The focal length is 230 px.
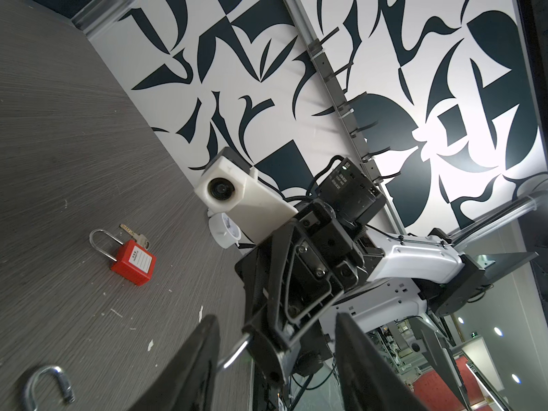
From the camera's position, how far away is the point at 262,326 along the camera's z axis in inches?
4.95

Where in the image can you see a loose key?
[133,235]

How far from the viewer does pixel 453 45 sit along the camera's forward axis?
58.1 cm

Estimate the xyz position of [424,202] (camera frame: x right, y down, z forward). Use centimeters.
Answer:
(47.4, -0.8, 71.9)

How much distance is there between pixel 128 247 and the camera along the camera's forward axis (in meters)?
0.303

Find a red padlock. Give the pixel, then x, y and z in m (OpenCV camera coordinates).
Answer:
(133,264), at (-0.179, 0.071, 0.298)

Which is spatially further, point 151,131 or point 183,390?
point 151,131

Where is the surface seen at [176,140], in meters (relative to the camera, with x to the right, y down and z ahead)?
(-0.271, -0.171, 0.638)

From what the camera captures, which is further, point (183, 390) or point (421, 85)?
point (421, 85)

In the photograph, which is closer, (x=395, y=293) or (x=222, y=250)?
(x=395, y=293)

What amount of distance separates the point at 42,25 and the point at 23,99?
0.687 feet

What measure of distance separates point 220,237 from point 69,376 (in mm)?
381

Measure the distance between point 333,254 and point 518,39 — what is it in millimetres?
834

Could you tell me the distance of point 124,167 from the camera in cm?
40.2

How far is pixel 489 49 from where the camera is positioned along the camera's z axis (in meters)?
0.586

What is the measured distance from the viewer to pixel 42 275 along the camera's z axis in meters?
0.224

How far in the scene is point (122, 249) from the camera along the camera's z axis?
0.999 ft

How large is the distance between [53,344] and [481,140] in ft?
3.167

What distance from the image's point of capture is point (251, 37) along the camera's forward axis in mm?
564
